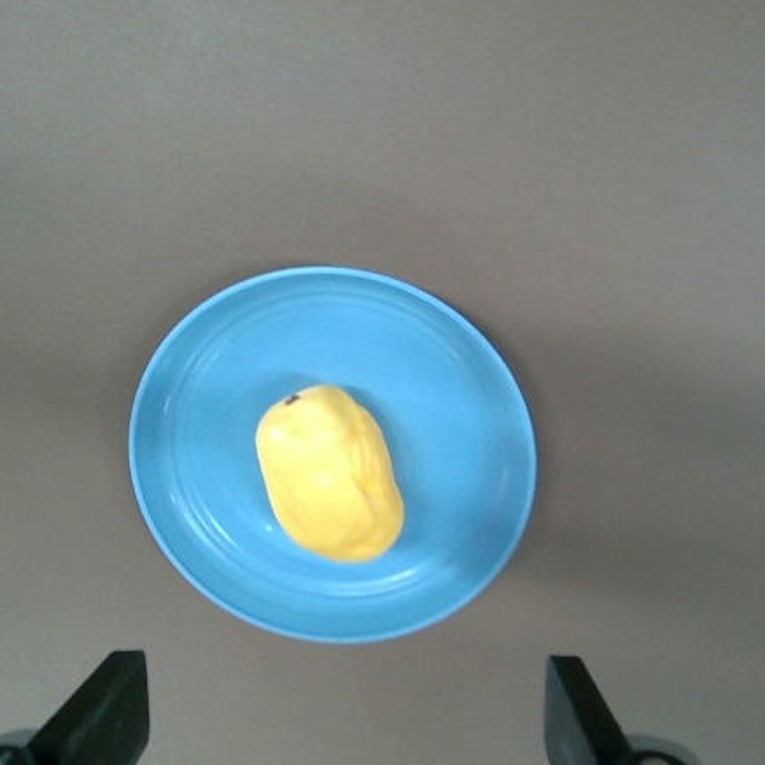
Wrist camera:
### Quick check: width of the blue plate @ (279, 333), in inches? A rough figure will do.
8 inches

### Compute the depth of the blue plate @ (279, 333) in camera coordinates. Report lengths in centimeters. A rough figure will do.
33 centimeters

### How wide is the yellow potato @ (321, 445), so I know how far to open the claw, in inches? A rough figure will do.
2 inches

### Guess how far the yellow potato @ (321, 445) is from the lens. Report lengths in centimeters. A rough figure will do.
30 centimeters

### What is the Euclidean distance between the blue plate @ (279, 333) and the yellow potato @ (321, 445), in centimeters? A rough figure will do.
6 centimeters

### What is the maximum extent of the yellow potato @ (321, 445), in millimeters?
84 millimeters

